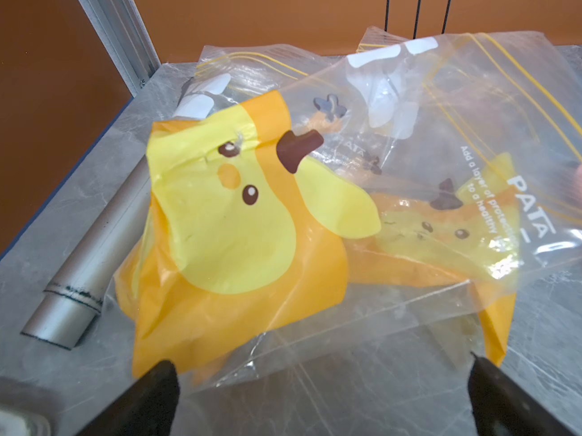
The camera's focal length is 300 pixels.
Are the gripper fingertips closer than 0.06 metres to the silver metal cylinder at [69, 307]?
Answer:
No
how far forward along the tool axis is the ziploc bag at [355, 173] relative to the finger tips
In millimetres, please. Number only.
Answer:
72
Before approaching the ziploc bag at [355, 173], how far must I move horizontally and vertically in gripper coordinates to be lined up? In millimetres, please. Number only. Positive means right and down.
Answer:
[15, -36]
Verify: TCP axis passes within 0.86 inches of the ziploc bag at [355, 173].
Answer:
No
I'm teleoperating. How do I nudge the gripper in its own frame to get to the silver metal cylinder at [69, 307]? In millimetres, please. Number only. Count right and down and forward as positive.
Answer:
[-136, 30, 58]
